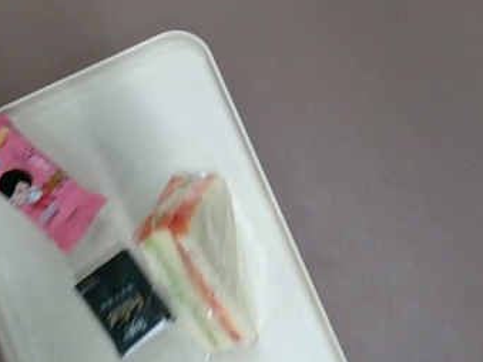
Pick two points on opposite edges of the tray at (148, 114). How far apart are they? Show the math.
Actual size ≈ 27.1 cm
Edges: (3, 352), (287, 227)
Size in the image = √((287 − 3)² + (352 − 227)²) = 310 px
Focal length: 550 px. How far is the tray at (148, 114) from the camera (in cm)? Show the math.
Distance = focal length × actual size / size in the image = 550 × 27.1 / 310 = 48.1 cm
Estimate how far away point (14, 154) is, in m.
0.45
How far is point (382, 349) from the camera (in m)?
0.45
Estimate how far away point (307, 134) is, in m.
0.47
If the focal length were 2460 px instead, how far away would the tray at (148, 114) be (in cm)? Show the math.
Distance = focal length × actual size / size in the image = 2460 × 27.1 / 310 = 215.1 cm
